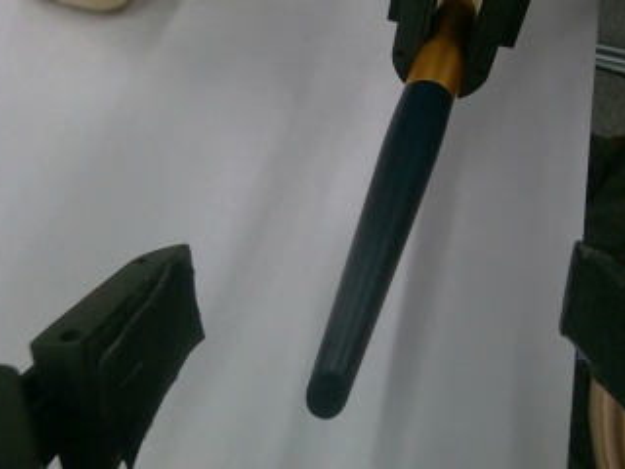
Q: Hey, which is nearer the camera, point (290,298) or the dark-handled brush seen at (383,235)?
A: the dark-handled brush seen at (383,235)
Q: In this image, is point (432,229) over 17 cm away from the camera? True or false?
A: true
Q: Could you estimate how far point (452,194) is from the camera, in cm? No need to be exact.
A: ~22 cm
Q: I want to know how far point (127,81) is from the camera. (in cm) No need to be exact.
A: ~25 cm
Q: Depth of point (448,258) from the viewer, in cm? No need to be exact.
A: ~21 cm
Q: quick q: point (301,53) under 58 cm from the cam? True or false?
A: true
